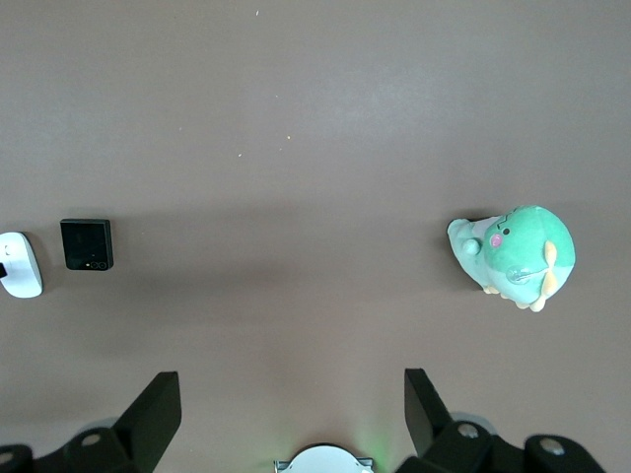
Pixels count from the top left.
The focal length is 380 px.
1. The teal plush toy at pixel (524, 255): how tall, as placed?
~17.9 cm.
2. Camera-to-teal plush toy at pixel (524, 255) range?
~45.1 cm.
